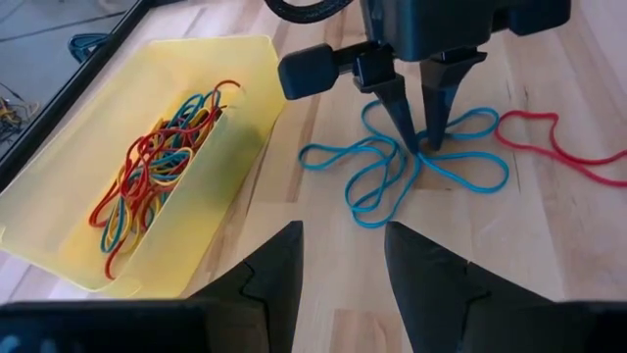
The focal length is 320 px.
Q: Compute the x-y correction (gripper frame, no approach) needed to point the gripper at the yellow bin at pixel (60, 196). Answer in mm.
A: Left 267 mm, down 68 mm
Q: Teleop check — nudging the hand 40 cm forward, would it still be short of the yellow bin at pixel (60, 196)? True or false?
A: False
